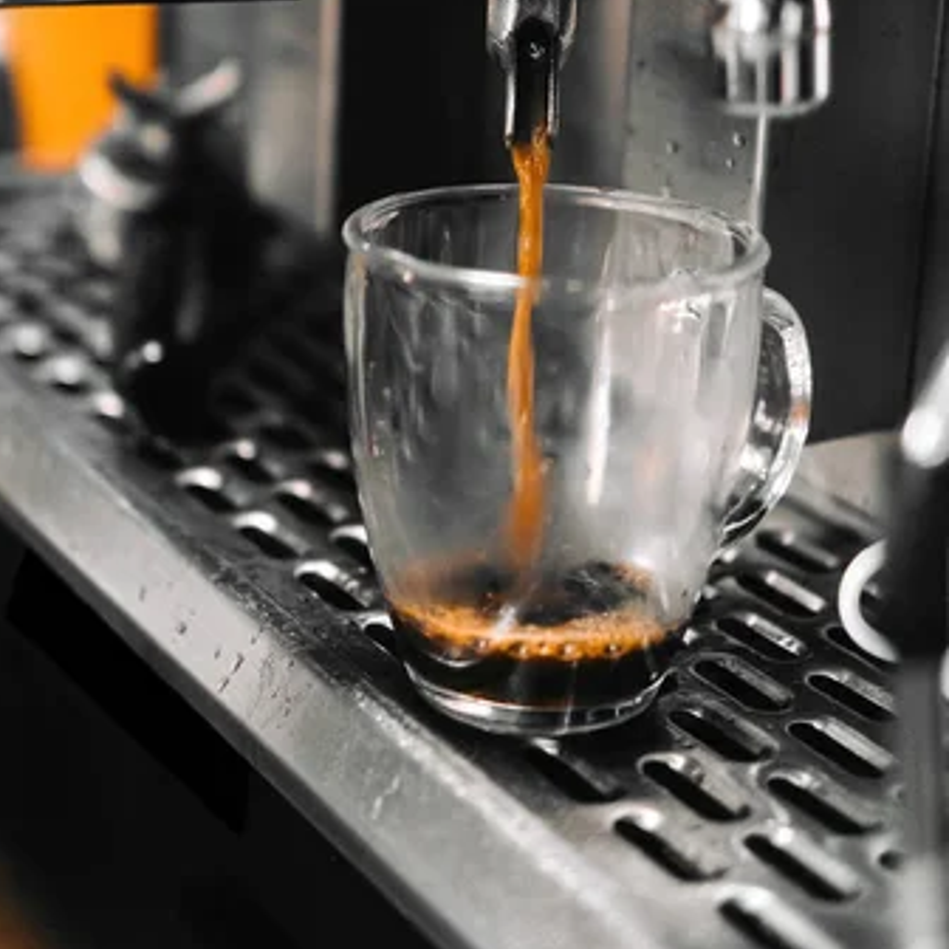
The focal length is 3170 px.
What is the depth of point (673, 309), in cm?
61.3
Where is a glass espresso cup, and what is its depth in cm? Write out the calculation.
Location: (600, 425)
Endpoints: (526, 730), (594, 193)
Size in the image = sqrt((594 - 526)**2 + (730 - 193)**2) = 541 px
Actual size ~ 10.8 cm
Depth = focal length * actual size / size in the image = 3170 * 10.8 / 541 = 63.3 cm
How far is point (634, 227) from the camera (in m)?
0.672
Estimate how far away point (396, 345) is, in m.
0.632
